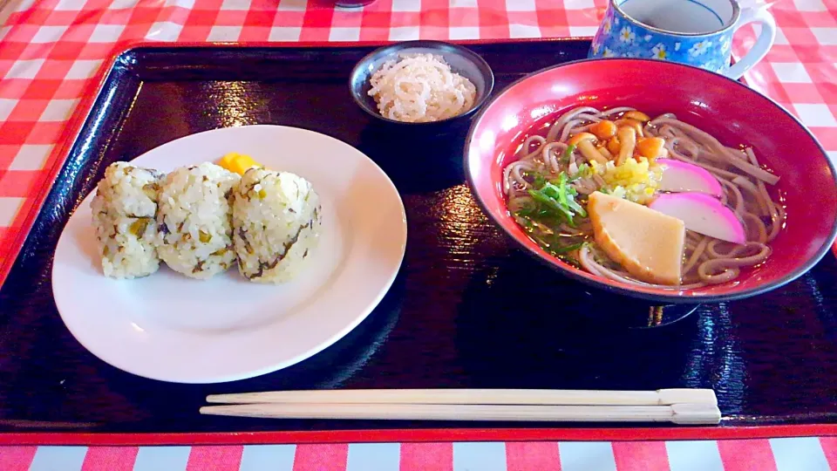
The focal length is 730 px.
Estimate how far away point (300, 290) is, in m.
0.351
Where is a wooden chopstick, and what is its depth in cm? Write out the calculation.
Position in the image: (483, 413)
Endpoints: (200, 410), (720, 413)
Apparent size = √((720 − 200)² + (413 − 410)²) = 520 px
Real size ≈ 20.9 cm
Distance from the camera = focal length × real size / apparent size = 730 × 20.9 / 520 = 29.3 cm
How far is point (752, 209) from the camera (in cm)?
34.4
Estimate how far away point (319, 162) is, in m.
0.404
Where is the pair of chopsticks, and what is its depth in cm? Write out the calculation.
Position in the image: (476, 403)
Endpoints: (204, 406), (717, 406)
Apparent size = 717 − 204 = 513 px
Real size ≈ 20.8 cm
Distance from the camera = focal length × real size / apparent size = 730 × 20.8 / 513 = 29.6 cm
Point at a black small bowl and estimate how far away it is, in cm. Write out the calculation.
Position in the image: (438, 48)
Endpoints: (349, 83), (493, 76)
Apparent size = √((493 − 349)² + (83 − 76)²) = 144 px
Real size ≈ 8.8 cm
Distance from the camera = focal length × real size / apparent size = 730 × 8.8 / 144 = 44.6 cm
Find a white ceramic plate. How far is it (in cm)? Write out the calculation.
Position in the image: (230, 301)
Endpoints: (73, 335), (403, 207)
Apparent size = √((403 − 73)² + (335 − 207)²) = 354 px
Real size ≈ 16.7 cm
Distance from the camera = focal length × real size / apparent size = 730 × 16.7 / 354 = 34.4 cm
